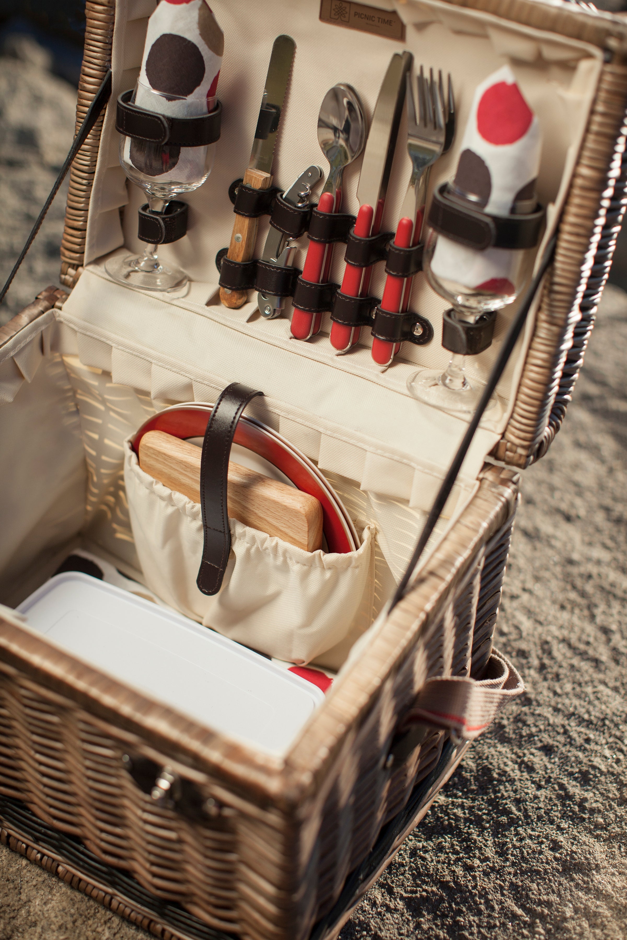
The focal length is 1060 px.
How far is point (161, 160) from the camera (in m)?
0.734
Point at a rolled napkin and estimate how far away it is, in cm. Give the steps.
Pixel: (493, 181)
Opposite edges: (476, 291), (510, 69)
Size in the image = sqrt((510 - 476)^2 + (291 - 69)^2) = 225 px
Real size: about 13.3 cm
Depth = focal length * real size / size in the image = 1060 * 13.3 / 225 = 62.7 cm
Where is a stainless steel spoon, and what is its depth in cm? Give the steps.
Pixel: (338, 155)
Opposite edges: (303, 338), (348, 86)
Size in the image = sqrt((348 - 303)^2 + (338 - 86)^2) = 256 px
Real size: about 17.2 cm
Depth = focal length * real size / size in the image = 1060 * 17.2 / 256 = 71.2 cm
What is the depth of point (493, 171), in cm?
62.5
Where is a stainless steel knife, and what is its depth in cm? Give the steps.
Pixel: (373, 181)
Opposite edges: (339, 351), (404, 52)
Size in the image = sqrt((404 - 339)^2 + (351 - 52)^2) = 306 px
Real size: about 20.4 cm
Depth = focal length * real size / size in the image = 1060 * 20.4 / 306 = 70.7 cm
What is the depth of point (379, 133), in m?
0.692
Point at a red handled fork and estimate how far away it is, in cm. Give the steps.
Pixel: (412, 210)
Opposite edges: (381, 365), (440, 71)
Size in the image = sqrt((440 - 381)^2 + (365 - 71)^2) = 300 px
Real size: about 19.3 cm
Depth = focal length * real size / size in the image = 1060 * 19.3 / 300 = 68.2 cm
